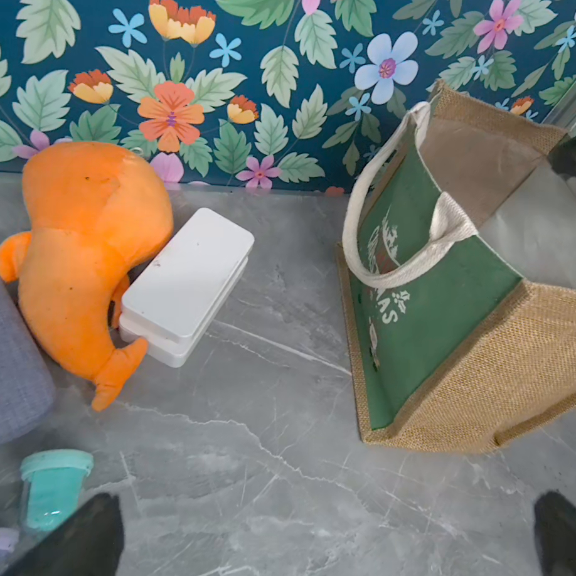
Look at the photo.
If I pad the canvas so the teal hourglass ends up centred, which side needs no padding, left or right?
Answer: right
Which way should the camera pan to bring the orange plush toy to the centre of the view, right or left?
Answer: left
To slip past the teal hourglass without contact, should the gripper travel along the left or right part of the frame?
Answer: right
